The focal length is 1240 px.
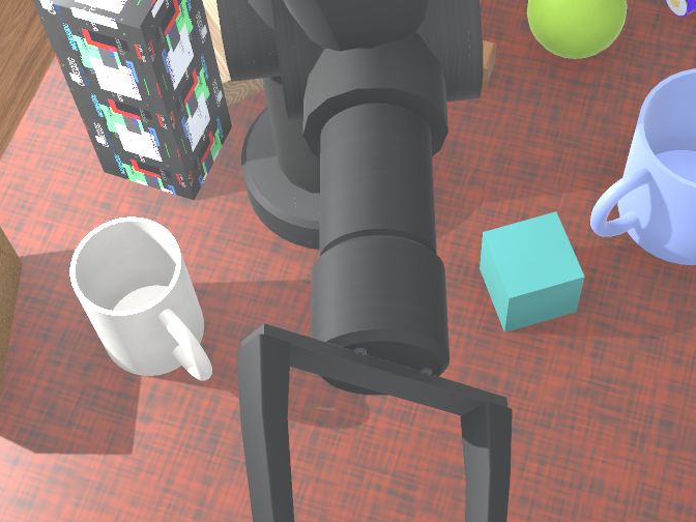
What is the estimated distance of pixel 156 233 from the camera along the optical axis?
75.5cm

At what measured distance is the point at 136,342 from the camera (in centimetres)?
75.3

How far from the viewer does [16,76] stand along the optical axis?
196.0 centimetres

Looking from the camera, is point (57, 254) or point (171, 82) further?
point (57, 254)

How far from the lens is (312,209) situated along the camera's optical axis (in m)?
0.810

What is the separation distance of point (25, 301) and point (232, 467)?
186 millimetres

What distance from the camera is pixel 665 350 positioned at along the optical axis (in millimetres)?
788

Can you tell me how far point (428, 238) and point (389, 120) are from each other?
60mm

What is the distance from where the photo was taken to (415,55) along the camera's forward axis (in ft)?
1.899

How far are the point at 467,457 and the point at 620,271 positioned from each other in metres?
0.313

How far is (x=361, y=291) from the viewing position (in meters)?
0.514

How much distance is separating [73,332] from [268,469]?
0.385 meters

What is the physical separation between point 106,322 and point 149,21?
6.98 inches

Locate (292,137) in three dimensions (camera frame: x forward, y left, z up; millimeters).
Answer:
(767, 34, 76)

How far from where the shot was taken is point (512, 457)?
75.9cm

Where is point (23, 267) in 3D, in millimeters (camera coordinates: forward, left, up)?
(841, 220, -5)

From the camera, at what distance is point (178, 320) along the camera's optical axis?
0.730m

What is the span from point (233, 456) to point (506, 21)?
384 mm

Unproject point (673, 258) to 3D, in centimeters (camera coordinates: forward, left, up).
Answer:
(81.2, -21.3, 0.2)
